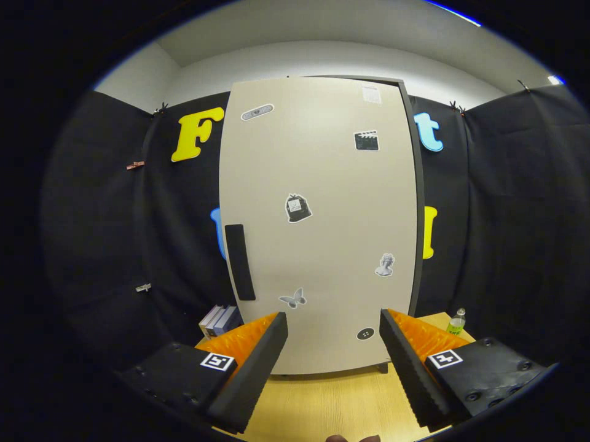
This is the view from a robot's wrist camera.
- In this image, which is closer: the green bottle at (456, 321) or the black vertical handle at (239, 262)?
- The black vertical handle
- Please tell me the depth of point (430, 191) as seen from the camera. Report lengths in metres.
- 0.832 m
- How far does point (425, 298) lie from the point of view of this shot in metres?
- 0.869 m
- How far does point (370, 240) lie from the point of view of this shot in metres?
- 0.331 m
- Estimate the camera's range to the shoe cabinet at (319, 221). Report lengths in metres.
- 0.328 m
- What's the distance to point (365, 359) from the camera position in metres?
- 0.362 m
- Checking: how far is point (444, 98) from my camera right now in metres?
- 0.792 m
